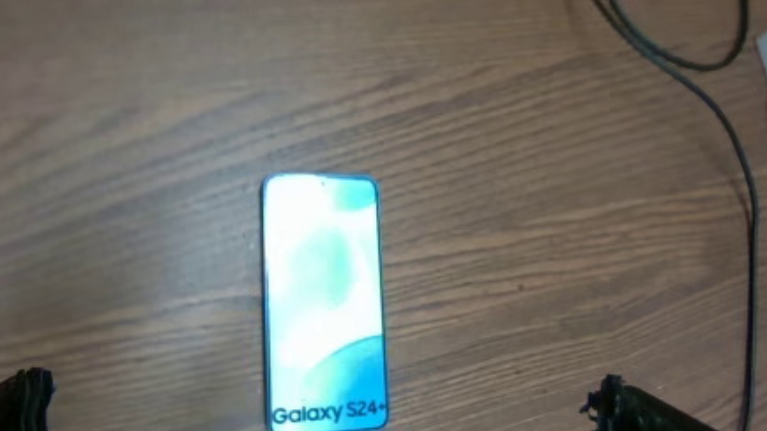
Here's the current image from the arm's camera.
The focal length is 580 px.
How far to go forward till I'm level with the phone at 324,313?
0.216 m
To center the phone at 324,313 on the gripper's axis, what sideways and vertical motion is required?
left: 0.002 m / down: 0.141 m
